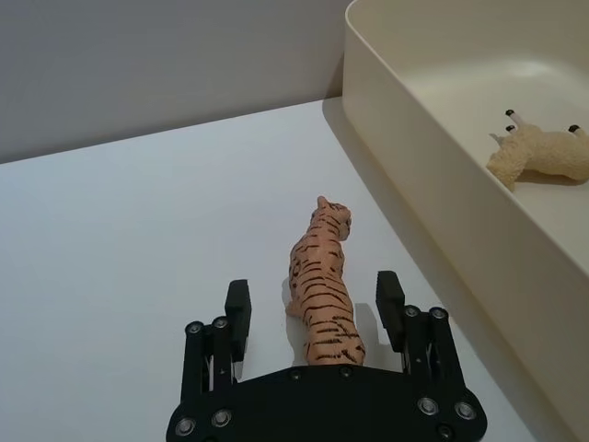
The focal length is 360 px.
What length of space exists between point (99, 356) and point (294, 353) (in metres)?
0.100

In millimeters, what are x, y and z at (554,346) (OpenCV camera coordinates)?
(114, 54, 156)

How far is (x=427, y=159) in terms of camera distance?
8.03 inches

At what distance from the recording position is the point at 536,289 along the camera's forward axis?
15.5cm

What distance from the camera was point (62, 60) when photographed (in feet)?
0.713

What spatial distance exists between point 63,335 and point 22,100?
151mm

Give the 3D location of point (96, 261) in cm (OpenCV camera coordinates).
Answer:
(-11.6, 2.3, 21.2)

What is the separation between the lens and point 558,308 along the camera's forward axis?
0.146 m

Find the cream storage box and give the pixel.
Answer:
(433, 176)

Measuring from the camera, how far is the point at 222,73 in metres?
0.262

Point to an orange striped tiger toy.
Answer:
[323, 285]

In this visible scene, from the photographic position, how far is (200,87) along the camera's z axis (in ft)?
0.865

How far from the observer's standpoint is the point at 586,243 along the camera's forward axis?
0.765ft

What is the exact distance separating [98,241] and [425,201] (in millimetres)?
202

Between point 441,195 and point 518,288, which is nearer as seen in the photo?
point 518,288

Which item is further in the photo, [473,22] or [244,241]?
[473,22]

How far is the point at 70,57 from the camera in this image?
0.218 m

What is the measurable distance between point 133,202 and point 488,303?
22.2cm

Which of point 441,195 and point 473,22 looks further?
point 473,22
